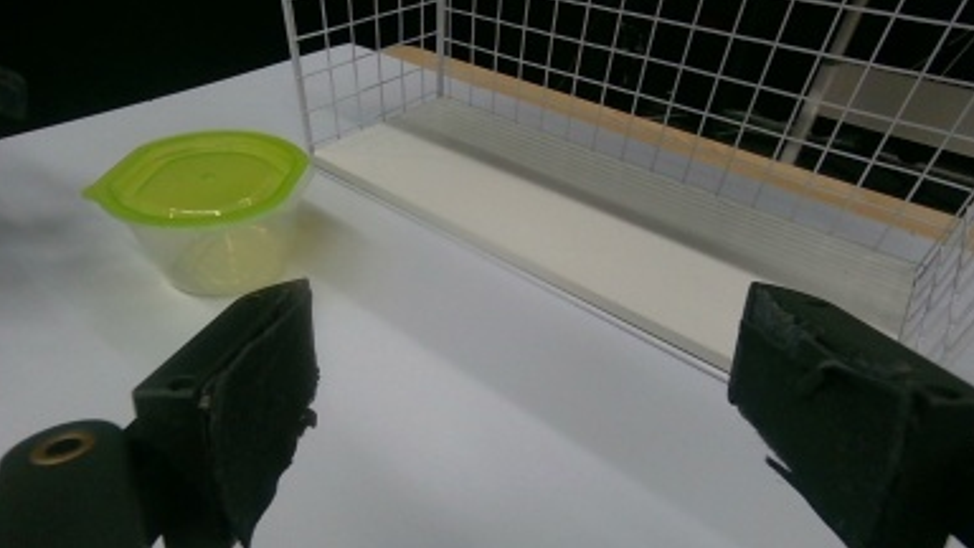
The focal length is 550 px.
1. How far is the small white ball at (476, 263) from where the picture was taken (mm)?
Not visible.
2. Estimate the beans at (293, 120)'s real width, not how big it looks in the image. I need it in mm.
Can't see any beans.
